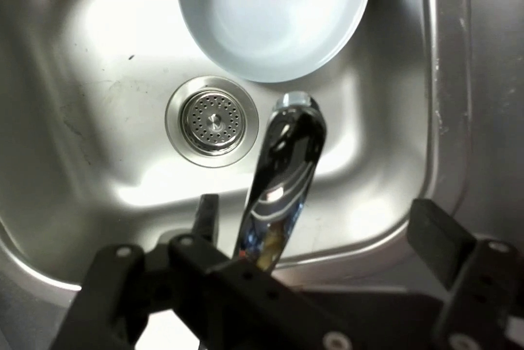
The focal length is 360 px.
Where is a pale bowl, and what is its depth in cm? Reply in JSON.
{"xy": [273, 39], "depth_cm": 39.7}
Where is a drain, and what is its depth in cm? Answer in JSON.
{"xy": [212, 122], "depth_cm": 44.5}
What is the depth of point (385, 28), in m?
0.346
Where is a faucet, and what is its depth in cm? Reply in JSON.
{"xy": [281, 180], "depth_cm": 15.9}
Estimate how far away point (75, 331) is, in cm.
7.9
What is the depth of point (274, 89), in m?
0.422
